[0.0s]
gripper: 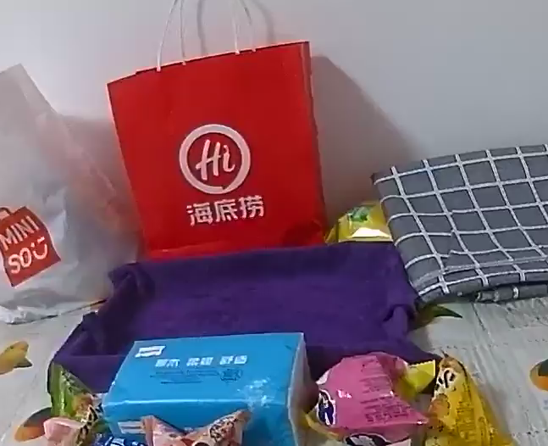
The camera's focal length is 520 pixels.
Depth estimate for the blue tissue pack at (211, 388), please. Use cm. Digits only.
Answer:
36.3
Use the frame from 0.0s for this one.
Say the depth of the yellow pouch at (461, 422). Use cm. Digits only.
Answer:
31.9
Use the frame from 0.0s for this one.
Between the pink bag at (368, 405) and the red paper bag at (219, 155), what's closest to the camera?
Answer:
pink bag
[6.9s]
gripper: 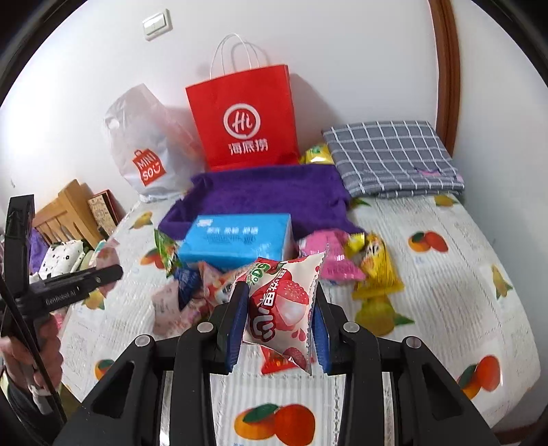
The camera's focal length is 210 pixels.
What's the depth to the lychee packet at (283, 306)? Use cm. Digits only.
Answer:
10.0
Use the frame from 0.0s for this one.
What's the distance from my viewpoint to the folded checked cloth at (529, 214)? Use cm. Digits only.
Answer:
58.6
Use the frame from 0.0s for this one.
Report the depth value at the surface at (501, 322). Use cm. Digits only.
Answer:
47.2
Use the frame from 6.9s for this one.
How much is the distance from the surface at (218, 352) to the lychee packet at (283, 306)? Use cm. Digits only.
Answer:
4.2
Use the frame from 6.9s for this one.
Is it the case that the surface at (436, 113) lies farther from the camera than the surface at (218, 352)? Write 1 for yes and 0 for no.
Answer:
1
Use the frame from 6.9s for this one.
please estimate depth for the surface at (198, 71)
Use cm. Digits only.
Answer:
41.1
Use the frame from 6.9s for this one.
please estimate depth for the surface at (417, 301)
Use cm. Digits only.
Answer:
22.3
